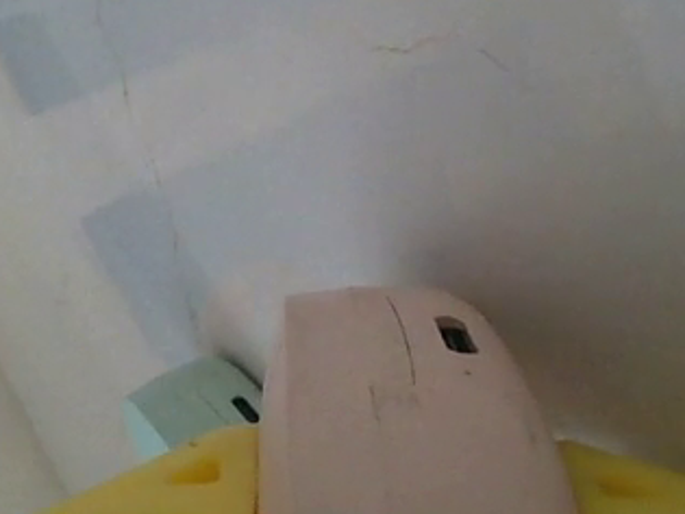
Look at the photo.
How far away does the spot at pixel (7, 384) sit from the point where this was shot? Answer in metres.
0.798 m
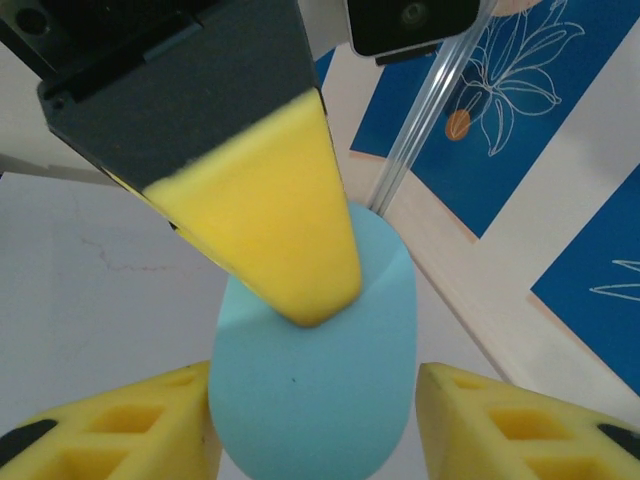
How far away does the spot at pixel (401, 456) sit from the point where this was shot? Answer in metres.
0.430 m
